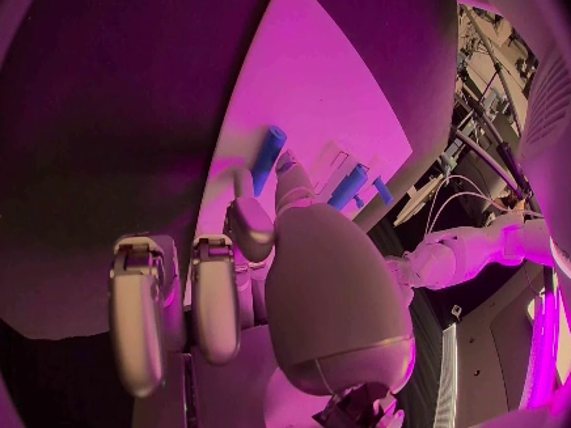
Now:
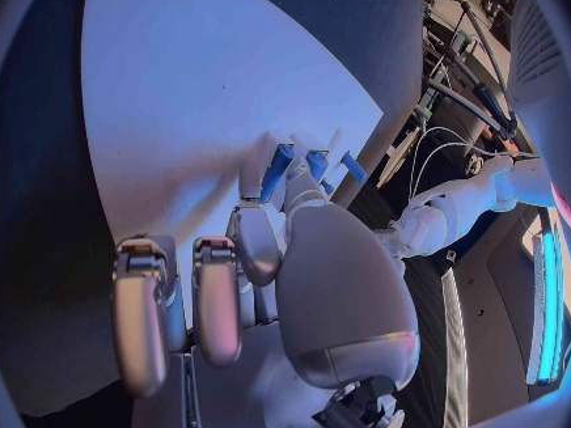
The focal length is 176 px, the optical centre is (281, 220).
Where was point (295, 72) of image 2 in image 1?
[360, 100]
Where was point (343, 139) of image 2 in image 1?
[379, 162]
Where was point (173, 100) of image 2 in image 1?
[292, 90]
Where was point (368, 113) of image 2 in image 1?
[399, 147]
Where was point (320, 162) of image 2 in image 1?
[362, 176]
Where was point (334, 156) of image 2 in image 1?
[371, 175]
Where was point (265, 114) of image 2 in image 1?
[336, 123]
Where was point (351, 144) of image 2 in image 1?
[383, 170]
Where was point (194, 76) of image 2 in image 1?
[308, 81]
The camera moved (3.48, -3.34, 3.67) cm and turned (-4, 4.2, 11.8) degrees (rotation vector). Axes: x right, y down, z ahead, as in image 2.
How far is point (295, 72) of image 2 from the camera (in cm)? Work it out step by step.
In image 1: (360, 100)
Lens distortion: too large to triangulate
Depth by eye ≈ 10.5 cm
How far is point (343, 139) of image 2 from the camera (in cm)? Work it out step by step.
In image 1: (379, 162)
Lens distortion: too large to triangulate
Depth by eye ≈ 22.2 cm
